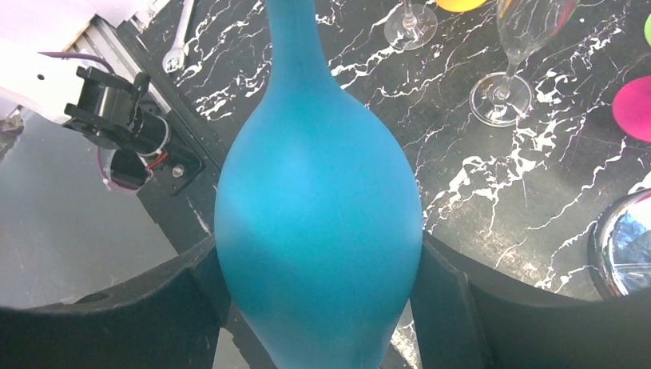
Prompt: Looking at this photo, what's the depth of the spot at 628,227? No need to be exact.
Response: 13 in

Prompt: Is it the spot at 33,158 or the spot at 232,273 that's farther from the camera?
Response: the spot at 33,158

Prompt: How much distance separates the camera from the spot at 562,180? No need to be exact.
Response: 14 in

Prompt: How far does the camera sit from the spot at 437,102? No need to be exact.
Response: 17 in

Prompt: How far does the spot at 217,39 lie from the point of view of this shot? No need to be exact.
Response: 22 in

